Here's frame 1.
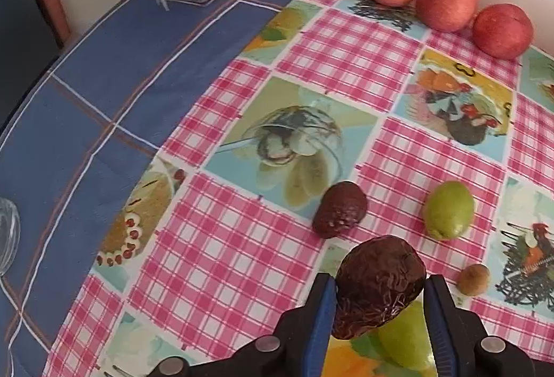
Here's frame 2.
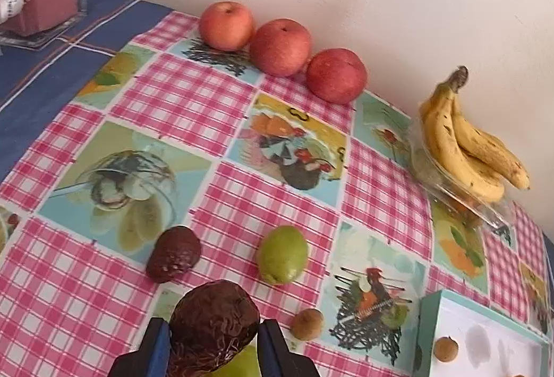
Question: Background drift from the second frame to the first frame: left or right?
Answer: right

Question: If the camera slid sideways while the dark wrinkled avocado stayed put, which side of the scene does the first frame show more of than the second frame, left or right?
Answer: left

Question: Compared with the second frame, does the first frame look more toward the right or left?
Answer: left

